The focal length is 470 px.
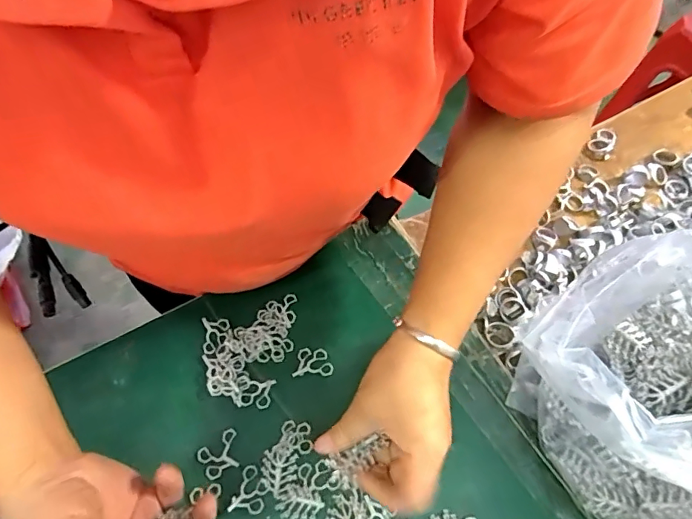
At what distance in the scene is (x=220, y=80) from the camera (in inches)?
7.73

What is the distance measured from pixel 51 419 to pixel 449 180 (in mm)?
312

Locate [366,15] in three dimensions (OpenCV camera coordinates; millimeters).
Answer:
(7, -88, 170)

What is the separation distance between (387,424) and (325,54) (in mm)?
223

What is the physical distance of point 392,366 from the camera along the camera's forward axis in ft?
1.002

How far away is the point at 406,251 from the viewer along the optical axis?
484 millimetres

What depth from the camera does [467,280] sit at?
0.310m

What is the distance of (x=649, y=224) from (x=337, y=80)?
44.0 centimetres

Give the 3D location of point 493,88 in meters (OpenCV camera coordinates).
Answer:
(0.077, -0.089, 0.245)

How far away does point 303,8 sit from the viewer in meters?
0.172

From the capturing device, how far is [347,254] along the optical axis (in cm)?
48.3

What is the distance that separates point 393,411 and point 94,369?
288mm

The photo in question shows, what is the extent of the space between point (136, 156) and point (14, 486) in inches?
8.33

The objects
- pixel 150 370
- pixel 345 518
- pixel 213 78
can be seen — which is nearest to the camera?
pixel 213 78

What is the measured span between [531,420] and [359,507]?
15.9 cm

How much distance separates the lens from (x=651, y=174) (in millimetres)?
532

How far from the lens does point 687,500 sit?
0.303 m

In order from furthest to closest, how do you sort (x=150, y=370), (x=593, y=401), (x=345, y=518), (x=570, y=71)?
(x=150, y=370)
(x=345, y=518)
(x=593, y=401)
(x=570, y=71)

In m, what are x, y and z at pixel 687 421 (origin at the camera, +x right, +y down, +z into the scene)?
(0.199, 0.094, 0.274)

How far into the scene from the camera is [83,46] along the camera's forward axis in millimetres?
176

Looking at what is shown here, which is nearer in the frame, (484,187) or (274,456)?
(484,187)

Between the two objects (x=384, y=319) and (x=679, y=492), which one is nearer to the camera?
(x=679, y=492)

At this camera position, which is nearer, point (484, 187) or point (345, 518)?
point (484, 187)
